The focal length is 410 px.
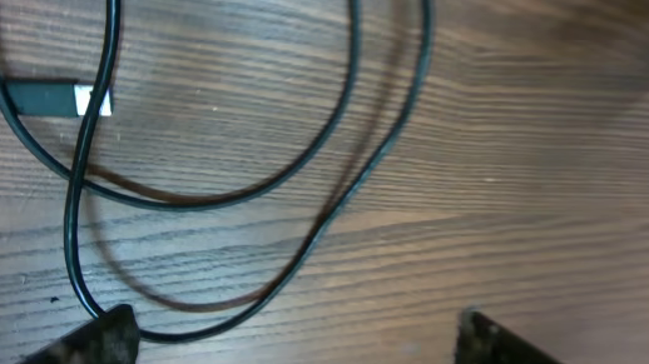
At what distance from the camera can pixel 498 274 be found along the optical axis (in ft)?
0.865

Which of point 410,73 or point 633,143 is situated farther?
point 633,143

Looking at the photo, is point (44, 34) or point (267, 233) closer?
point (44, 34)

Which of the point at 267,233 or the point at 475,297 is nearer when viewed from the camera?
the point at 267,233

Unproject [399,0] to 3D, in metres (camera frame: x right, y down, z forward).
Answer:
(0.033, -0.082, 0.187)

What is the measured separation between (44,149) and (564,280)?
316 mm

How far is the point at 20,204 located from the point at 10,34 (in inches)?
2.72

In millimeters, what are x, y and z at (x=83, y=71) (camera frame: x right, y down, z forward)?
(-96, -44, 156)

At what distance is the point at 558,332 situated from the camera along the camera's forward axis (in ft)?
0.989

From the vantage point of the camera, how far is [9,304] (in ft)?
0.581

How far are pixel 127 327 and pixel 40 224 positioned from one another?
0.115 metres

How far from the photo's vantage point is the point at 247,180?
19.3 centimetres

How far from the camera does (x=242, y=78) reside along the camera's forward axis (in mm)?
177

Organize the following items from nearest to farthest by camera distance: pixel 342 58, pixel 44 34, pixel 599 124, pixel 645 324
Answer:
1. pixel 44 34
2. pixel 342 58
3. pixel 599 124
4. pixel 645 324

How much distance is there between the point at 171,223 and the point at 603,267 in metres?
0.288

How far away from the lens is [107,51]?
0.152 m

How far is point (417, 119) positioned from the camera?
20.9cm

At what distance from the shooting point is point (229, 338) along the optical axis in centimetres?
21.9

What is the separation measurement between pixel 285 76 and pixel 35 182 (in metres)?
0.116

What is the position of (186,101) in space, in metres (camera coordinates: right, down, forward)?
(-0.060, -0.035, 0.173)

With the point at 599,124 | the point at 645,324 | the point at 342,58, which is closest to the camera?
the point at 342,58

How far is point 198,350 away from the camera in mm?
215

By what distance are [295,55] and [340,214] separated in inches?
3.29
